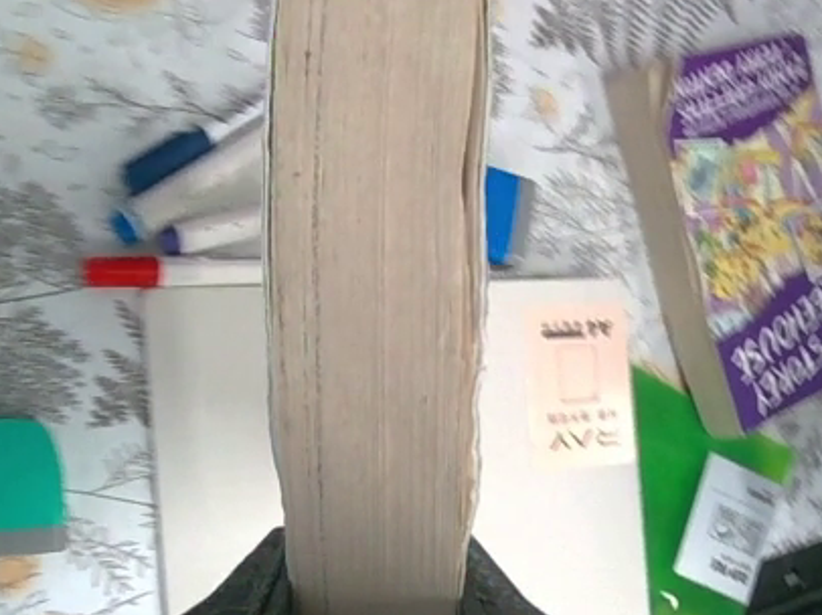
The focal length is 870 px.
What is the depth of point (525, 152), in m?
0.44
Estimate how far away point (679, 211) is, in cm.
44.4
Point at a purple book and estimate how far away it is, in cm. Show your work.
Location: (750, 124)
Opposite edges: (725, 50), (812, 395)
Apparent size = sqrt((812 - 725)^2 + (395 - 50)^2) = 356 px
Actual size ≈ 19.4 cm
Depth = focal length * actual size / apparent size = 870 * 19.4 / 356 = 47.4 cm
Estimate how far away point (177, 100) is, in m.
0.37
